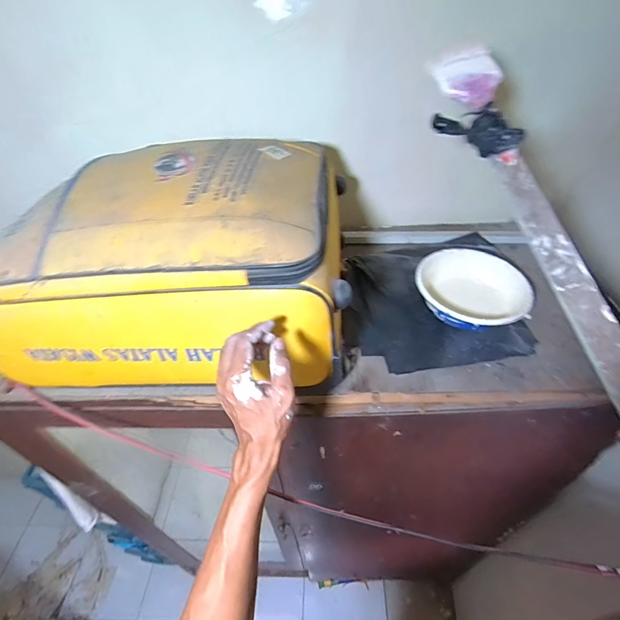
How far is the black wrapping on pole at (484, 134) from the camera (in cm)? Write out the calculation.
Edge pixels: (434, 114), (505, 152)
True size ~ 10.0 cm
Size in the image = sqrt((505 - 434)**2 + (152 - 114)**2) = 81 px
Focal length ~ 350 px
Distance from the camera = focal length * true size / size in the image = 350 * 10.0 / 81 = 43.2 cm
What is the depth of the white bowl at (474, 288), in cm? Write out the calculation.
Edge pixels: (416, 287), (532, 287)
True size ~ 22.7 cm
Size in the image = 532 - 416 = 116 px
Distance from the camera = focal length * true size / size in the image = 350 * 22.7 / 116 = 68.5 cm
